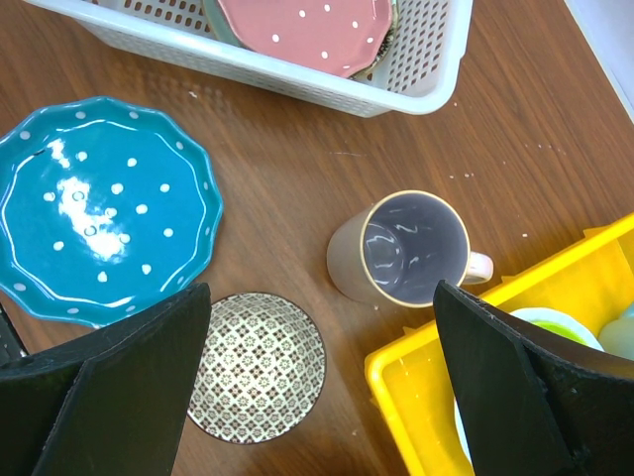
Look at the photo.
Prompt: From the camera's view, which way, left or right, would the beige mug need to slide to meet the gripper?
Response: left

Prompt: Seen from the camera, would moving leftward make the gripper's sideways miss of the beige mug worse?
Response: yes

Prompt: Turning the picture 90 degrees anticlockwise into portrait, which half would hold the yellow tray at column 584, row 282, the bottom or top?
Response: top

